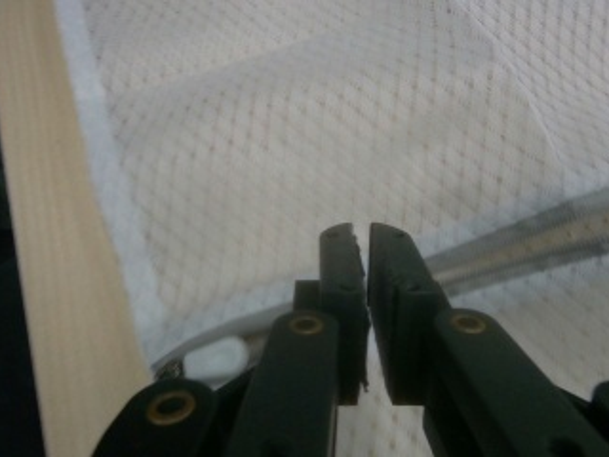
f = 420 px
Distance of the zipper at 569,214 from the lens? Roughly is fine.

139mm

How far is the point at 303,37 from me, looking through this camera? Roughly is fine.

171mm

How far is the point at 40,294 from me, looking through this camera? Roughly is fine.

148mm

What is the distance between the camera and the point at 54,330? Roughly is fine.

144mm

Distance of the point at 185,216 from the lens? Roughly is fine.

151mm

